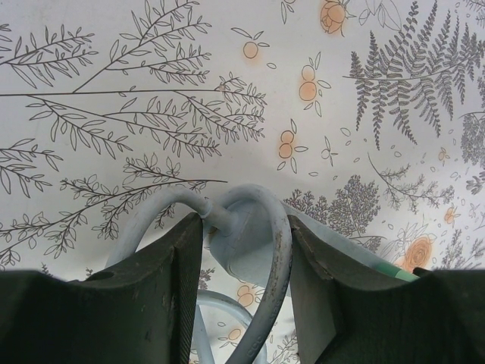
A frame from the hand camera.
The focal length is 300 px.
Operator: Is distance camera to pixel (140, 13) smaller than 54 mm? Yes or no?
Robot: no
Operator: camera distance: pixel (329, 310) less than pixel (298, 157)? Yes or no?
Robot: yes
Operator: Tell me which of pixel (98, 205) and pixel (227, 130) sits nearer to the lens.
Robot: pixel (98, 205)
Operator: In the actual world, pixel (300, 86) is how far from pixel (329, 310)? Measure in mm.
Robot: 135 mm
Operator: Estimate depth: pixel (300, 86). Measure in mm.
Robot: 170 mm
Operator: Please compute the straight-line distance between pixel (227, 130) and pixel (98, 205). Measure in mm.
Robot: 73 mm
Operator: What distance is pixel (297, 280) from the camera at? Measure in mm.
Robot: 104 mm
